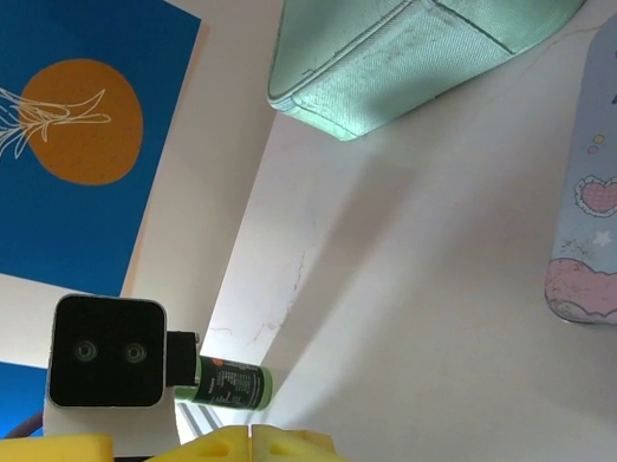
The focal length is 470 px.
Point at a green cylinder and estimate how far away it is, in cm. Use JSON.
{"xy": [232, 384], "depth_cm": 47.2}
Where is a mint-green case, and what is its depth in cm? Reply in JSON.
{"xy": [356, 62], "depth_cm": 34.7}
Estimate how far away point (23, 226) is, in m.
0.621
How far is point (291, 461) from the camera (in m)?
0.075
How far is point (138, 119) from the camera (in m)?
0.643
